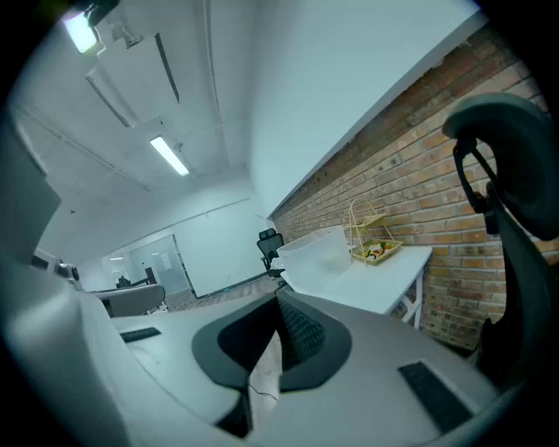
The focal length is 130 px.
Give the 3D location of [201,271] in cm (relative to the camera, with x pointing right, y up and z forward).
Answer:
(-196.8, -126.0, 295.3)

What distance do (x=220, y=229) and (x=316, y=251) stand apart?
3041mm

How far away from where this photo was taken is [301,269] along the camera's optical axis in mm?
609

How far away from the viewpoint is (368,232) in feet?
2.514

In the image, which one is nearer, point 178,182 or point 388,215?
point 388,215

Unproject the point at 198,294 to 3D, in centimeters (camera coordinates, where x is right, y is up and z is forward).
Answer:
(-207.7, -187.5, 285.9)

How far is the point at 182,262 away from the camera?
2945mm

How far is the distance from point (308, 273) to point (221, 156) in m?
3.267

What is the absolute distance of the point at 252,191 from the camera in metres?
3.414

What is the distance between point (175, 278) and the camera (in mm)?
2893

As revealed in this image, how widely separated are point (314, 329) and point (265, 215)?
122.06 inches

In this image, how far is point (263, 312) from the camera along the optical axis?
86 millimetres

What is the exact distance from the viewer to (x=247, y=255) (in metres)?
3.177

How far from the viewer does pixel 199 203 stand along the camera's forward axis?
10.375ft

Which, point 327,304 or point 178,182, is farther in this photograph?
point 178,182

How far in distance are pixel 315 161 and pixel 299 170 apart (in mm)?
269

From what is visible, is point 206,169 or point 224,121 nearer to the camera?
point 224,121

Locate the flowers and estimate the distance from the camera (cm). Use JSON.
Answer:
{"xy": [377, 252], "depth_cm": 55.5}

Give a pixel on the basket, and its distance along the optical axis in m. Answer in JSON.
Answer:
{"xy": [371, 231], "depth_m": 0.737}
